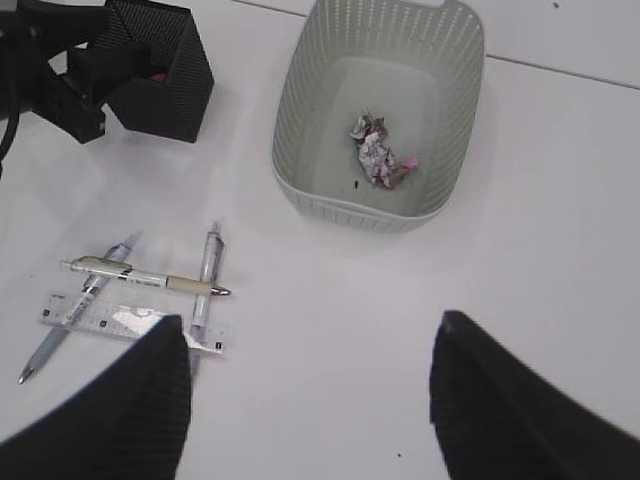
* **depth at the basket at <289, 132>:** 483 millimeters.
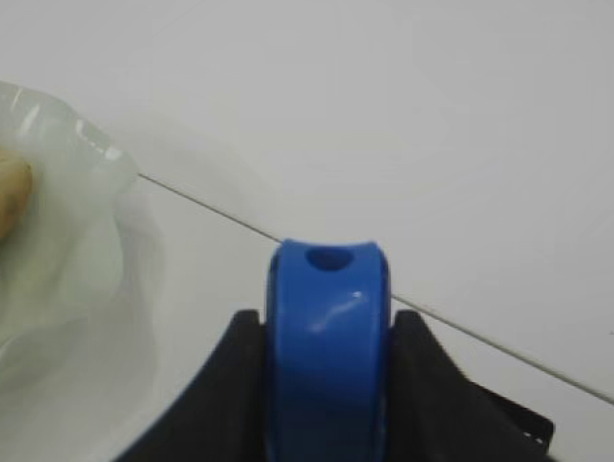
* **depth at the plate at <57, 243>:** 322 millimeters.
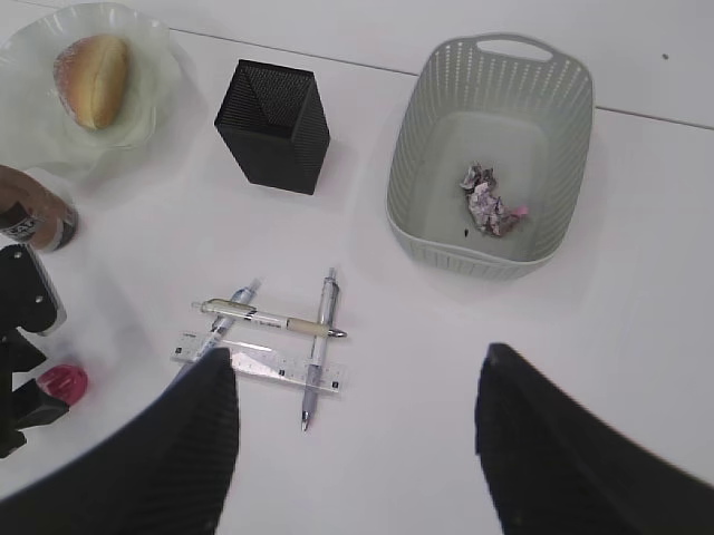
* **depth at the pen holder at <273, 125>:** 580 millimeters.
